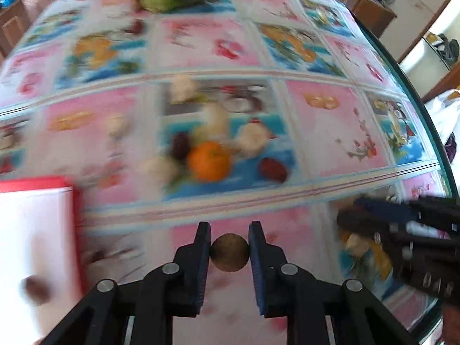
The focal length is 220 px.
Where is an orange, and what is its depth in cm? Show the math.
Pixel: (209, 164)
Edge pixels: (187, 161), (231, 161)
Size in pixels = 231 - 187 = 44 px
Real size ~ 3.5 cm
Depth = focal length * real size / size in pixels = 220 * 3.5 / 44 = 17.5 cm
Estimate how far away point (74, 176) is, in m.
0.16
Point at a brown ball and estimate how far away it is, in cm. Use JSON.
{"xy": [229, 252], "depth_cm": 11.2}
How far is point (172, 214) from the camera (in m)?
0.17
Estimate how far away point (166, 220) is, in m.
0.16
